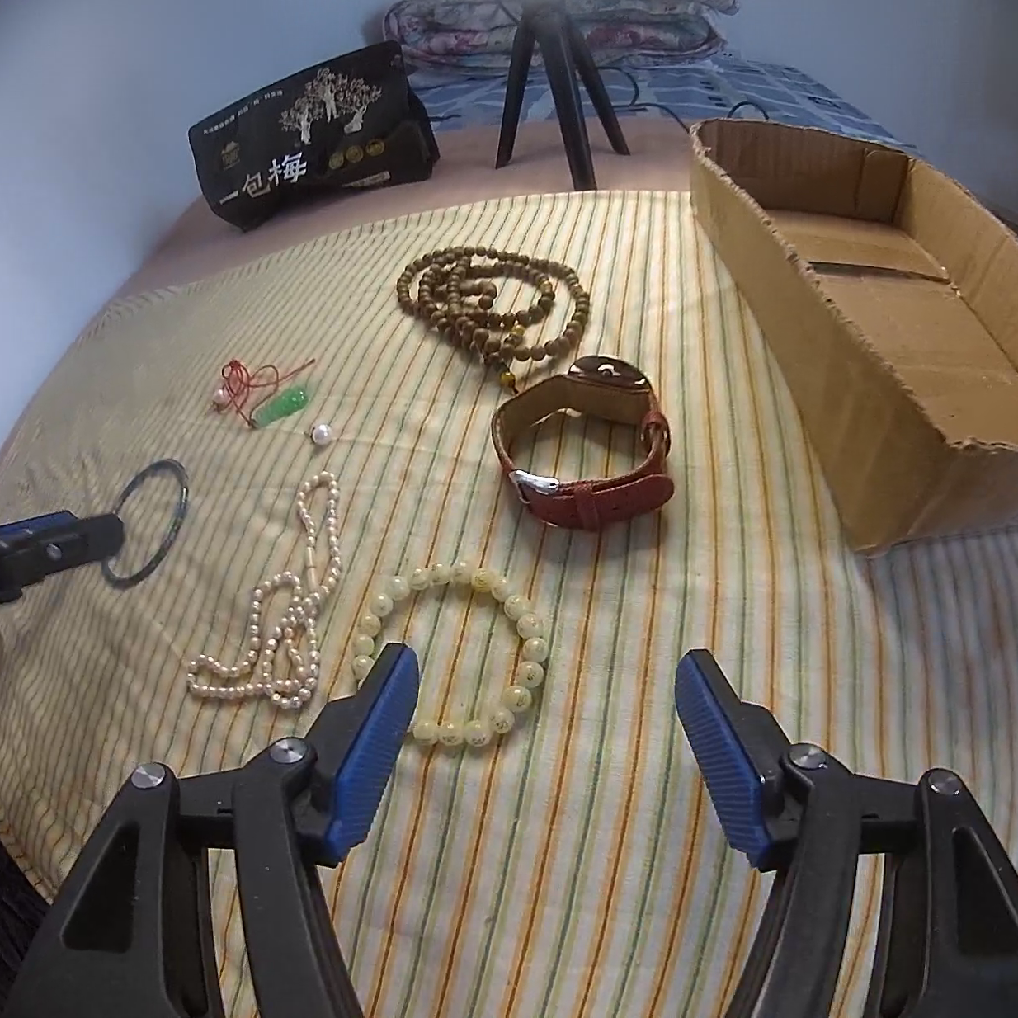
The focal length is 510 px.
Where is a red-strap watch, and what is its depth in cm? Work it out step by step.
Location: (599, 386)
Opposite edges: (511, 482), (662, 414)
Apparent size = √((662 − 511)² + (482 − 414)²) = 166 px
Real size ≈ 5.3 cm
Distance = focal length × real size / apparent size = 510 × 5.3 / 166 = 16.3 cm
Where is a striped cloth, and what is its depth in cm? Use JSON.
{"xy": [562, 870], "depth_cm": 11.0}
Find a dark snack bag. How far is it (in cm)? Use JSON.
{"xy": [346, 122], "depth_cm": 32.1}
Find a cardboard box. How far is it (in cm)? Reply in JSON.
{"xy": [960, 393], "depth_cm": 16.4}
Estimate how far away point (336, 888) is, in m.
0.111
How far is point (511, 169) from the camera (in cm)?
36.0
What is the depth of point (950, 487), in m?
0.099
